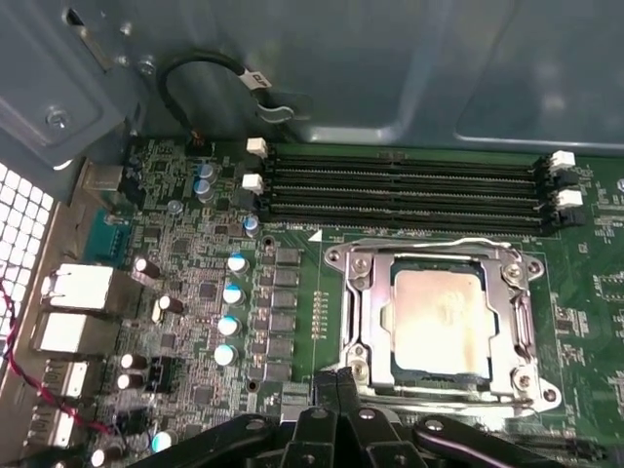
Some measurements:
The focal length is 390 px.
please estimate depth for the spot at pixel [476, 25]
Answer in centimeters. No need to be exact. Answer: about 14cm
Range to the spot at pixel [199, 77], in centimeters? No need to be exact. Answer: about 17cm
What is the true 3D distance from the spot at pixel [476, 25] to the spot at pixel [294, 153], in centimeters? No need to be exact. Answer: about 10cm
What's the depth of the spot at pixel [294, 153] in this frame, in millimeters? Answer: about 204mm
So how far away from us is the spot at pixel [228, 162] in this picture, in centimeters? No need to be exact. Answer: about 20cm
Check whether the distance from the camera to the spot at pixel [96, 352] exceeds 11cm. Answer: yes
